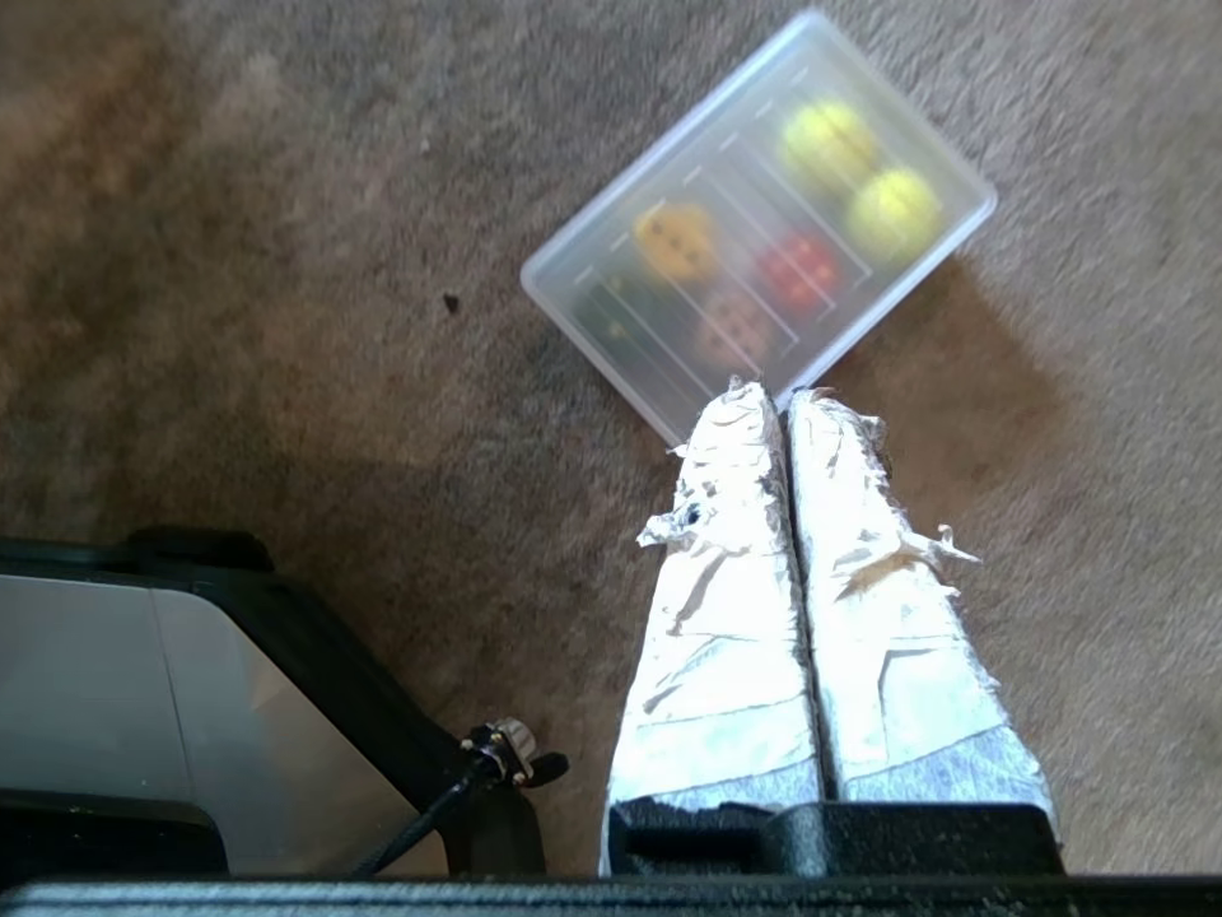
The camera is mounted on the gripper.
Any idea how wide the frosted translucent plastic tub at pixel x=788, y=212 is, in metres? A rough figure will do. 0.18 metres
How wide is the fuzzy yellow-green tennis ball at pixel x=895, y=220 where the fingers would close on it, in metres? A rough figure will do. Just about 0.06 metres.
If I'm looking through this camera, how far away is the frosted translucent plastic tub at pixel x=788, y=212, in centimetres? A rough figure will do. About 54 centimetres.
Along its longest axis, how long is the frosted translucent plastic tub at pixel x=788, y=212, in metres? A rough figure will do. Around 0.26 metres long.
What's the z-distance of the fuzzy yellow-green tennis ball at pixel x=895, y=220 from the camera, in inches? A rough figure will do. 21 inches from the camera.
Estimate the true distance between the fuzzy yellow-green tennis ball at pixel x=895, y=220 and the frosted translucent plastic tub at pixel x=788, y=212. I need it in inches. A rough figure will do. I get 3 inches.
